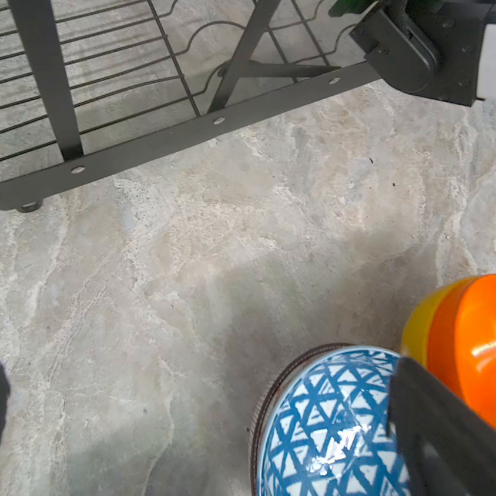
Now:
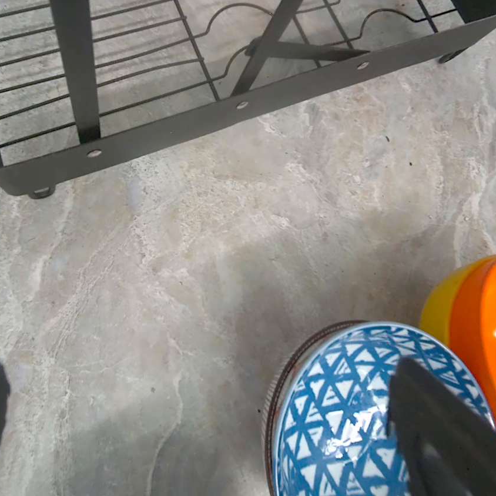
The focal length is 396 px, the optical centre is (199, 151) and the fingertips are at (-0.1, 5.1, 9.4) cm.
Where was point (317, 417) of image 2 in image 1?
[302, 436]
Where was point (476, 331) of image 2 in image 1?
[452, 351]
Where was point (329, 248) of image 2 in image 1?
[315, 268]
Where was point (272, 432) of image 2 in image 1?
[257, 453]
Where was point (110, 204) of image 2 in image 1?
[103, 230]
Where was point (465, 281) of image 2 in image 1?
[442, 302]
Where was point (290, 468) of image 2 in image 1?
[276, 486]
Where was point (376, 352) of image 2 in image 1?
[358, 373]
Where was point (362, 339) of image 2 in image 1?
[343, 361]
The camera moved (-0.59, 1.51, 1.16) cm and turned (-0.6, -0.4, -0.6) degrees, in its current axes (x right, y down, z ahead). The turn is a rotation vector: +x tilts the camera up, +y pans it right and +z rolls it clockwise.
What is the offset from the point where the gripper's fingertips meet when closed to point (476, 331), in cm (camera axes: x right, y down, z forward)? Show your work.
In image 1: (452, 351)
Lens distortion: small
Corrected for the turn = (452, 351) rotated by (0.6, 0.4, 0.6) degrees = (452, 349)
Disparity in x = 452 − 476 = -24 px
Pixels from centre = 452 − 199 = 253 px
Depth = (focal length × move right − pixels from centre × move ahead) / disparity = (396 × (-0.59) − 253 × 1.16) / (-24) = (-233.64 − 293.48) / (-24) = -527.12 / (-24) = 22.0 cm
Right of the camera ≈ 15.5 cm
Down from the camera ≈ 9.3 cm
From the fingertips = (right, down, depth) − fingertips = (15.5, 9.3, 22.0) − (-0.1, 5.1, 9.4) = (15.6, 4.2, 12.6) cm
Between the fingers? no
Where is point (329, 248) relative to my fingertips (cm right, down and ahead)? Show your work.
In image 1: (315, 268)
Lens distortion: small, but non-square pixels can throw off triangulation
Estimated depth ≈ 29.4 cm
Right of the camera ≈ 9.7 cm
Down from the camera ≈ 6.7 cm
From the fingertips = (right, down, depth) − fingertips = (9.7, 6.7, 29.4) − (-0.1, 5.1, 9.4) = (9.8, 1.6, 20.0) cm
Between the fingers? no
